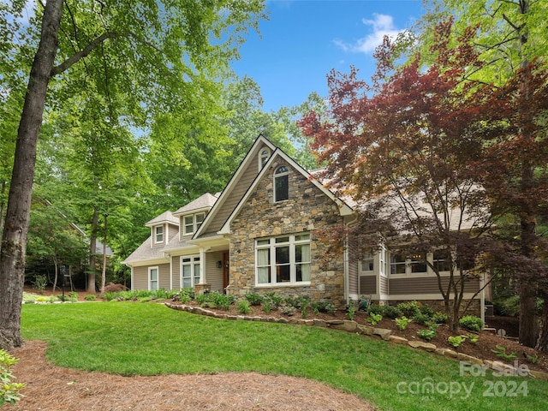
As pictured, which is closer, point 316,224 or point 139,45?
point 139,45

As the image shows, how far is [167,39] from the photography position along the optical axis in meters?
9.11

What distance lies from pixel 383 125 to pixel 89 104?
8.26 m

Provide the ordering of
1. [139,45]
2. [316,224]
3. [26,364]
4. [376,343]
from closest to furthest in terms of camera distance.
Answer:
[26,364], [376,343], [139,45], [316,224]

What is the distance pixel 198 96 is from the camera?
10.4 metres

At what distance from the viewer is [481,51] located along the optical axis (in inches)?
416

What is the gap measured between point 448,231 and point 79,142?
10.4 meters

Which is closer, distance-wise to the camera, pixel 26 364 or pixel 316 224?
pixel 26 364

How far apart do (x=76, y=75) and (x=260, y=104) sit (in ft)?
73.9

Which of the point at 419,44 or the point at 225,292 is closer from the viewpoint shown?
the point at 419,44

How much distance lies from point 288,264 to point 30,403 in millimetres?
8256

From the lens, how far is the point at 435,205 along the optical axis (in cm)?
866

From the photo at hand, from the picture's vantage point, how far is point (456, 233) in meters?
7.40

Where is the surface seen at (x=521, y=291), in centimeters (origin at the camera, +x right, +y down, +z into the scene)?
(527, 183, 717)

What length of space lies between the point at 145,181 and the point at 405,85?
851cm

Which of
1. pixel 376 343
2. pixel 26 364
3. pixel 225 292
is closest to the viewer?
pixel 26 364

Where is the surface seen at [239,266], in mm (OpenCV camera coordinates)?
(-1290, 2277, 12539)

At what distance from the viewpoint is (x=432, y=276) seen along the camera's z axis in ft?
37.5

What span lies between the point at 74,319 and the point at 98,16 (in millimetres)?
8634

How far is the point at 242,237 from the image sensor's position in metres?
12.6

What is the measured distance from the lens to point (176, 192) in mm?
26734

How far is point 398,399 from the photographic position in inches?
188

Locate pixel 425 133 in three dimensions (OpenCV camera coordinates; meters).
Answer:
(3.44, -1.64, 7.62)
